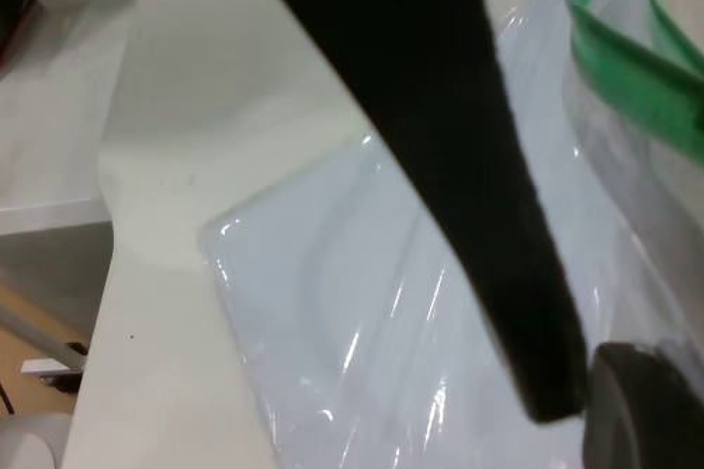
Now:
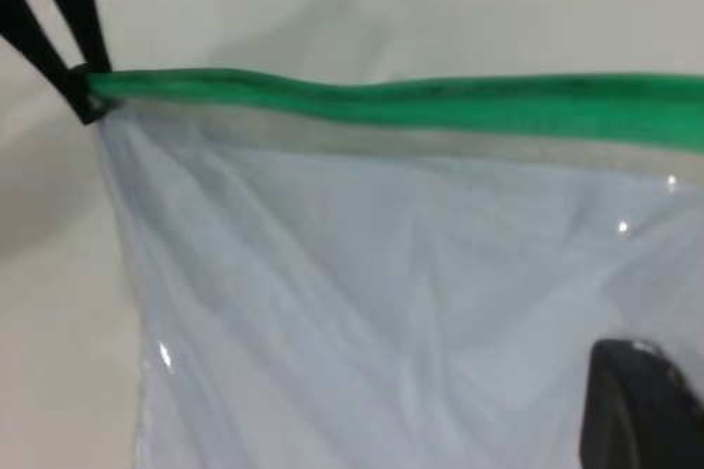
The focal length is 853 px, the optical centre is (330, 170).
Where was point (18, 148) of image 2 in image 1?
out of view
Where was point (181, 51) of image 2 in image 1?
out of view
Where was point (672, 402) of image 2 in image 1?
on the gripper
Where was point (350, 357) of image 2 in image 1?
out of view
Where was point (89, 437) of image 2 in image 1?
out of view
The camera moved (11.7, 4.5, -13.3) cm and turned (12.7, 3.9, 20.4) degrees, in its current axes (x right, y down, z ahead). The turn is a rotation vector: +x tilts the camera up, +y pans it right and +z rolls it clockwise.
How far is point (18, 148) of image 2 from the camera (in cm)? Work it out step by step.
Same point in image 1: out of view, so can't triangulate
Estimated depth ≈ 56.5 cm
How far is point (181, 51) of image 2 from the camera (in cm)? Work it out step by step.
Same point in image 1: out of view, so can't triangulate
Estimated depth ≈ 50.7 cm
